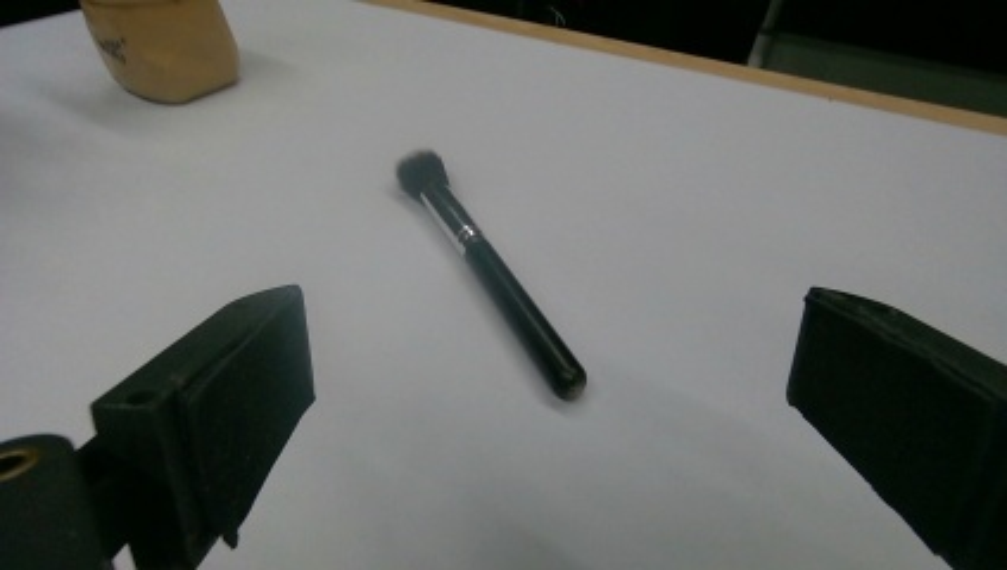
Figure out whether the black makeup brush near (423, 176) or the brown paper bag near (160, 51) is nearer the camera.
The black makeup brush
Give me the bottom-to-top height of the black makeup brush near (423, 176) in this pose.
16 millimeters
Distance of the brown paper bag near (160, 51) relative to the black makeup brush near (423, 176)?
199 millimeters
